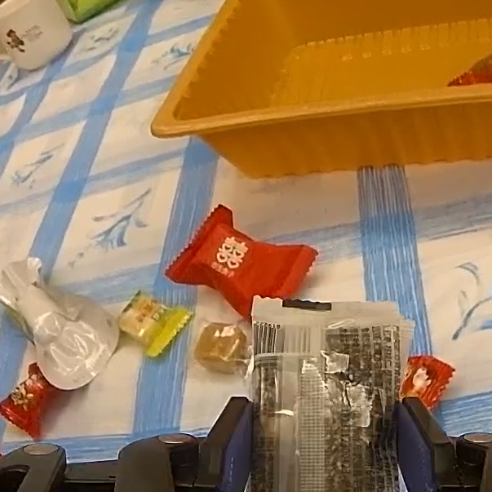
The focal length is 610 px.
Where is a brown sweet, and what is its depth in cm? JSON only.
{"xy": [223, 344], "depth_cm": 28.6}
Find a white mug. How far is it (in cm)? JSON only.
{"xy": [29, 27], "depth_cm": 60.3}
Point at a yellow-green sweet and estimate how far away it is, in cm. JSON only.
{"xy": [153, 322], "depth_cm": 31.0}
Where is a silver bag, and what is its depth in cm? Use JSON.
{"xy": [57, 329], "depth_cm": 31.6}
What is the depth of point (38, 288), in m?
0.341
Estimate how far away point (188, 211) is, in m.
0.377
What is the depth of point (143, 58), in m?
0.558
